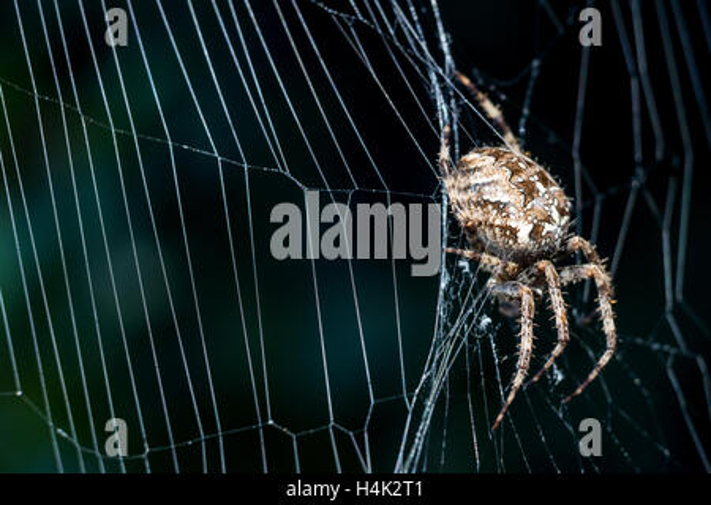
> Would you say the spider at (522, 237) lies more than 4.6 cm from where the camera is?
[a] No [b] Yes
b
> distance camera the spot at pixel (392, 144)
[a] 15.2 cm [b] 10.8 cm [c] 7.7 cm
a
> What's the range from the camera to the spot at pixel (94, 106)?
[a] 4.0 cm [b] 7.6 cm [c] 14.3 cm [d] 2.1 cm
c
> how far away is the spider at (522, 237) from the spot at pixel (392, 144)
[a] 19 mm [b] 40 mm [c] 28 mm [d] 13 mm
b
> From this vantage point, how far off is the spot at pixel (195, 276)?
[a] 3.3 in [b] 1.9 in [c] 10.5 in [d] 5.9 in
d
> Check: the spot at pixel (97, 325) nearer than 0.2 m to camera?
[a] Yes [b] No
a
